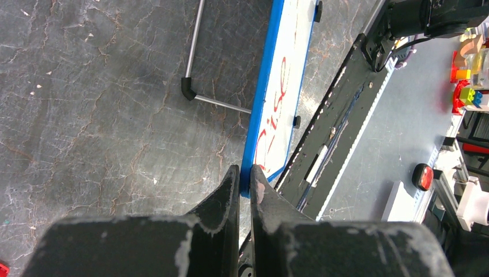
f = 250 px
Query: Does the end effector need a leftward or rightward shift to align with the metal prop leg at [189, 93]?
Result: left
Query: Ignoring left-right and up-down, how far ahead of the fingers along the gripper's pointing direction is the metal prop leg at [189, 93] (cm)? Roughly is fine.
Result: 13 cm
